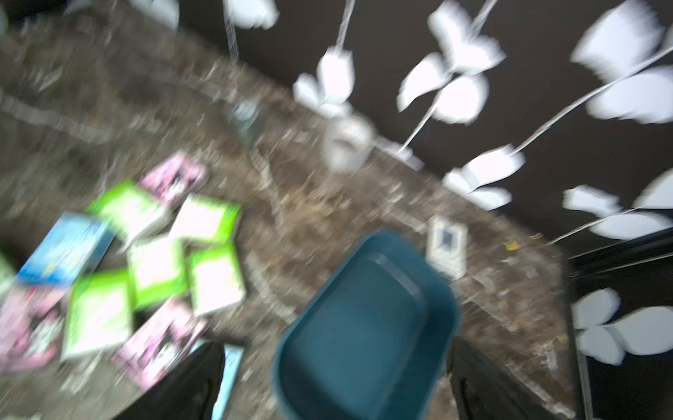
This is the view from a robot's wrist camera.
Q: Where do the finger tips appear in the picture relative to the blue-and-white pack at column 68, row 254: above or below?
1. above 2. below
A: 2. below
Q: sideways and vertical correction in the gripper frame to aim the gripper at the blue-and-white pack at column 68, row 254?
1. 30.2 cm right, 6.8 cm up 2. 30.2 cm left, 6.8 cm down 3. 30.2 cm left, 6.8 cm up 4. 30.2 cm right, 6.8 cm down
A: 2. 30.2 cm left, 6.8 cm down
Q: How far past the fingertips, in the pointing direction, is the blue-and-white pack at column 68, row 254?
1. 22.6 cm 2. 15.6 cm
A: 2. 15.6 cm
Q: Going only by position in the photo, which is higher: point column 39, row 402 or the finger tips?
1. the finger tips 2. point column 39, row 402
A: 1. the finger tips
